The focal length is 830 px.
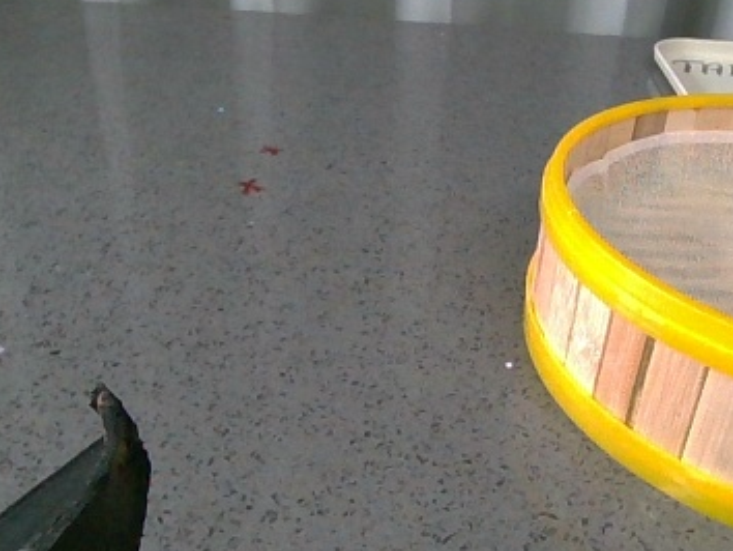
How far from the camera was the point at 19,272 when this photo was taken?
36.2 centimetres

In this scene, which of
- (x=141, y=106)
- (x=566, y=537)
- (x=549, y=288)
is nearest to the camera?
(x=566, y=537)

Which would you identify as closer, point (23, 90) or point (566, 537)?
point (566, 537)

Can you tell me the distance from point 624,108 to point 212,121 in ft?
0.857

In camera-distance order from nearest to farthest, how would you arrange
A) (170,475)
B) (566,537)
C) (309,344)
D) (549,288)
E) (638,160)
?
(566,537), (170,475), (549,288), (309,344), (638,160)

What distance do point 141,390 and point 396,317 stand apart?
0.338 feet

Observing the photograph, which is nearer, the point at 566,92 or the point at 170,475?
the point at 170,475

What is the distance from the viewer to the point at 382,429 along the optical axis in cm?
27.9

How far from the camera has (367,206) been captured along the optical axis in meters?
0.421

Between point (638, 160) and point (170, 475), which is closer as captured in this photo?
point (170, 475)

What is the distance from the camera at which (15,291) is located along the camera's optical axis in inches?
13.73

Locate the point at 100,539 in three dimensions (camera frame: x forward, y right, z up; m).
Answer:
(0.086, -0.027, -0.027)

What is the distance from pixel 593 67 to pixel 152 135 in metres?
0.349

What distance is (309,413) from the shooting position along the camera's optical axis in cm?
28.6

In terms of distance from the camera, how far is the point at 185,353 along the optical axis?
1.030ft

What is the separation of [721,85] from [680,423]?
0.458 m

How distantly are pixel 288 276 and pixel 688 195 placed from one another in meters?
0.183

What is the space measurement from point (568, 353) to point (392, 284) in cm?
10.0

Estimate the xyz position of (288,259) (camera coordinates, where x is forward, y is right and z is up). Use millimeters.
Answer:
(374, -34, 7)

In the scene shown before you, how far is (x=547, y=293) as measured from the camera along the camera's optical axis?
11.52 inches

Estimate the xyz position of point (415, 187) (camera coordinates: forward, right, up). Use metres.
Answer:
(0.441, 0.026, 0.047)

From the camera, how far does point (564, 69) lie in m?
0.641

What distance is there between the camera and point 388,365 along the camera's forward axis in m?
0.309
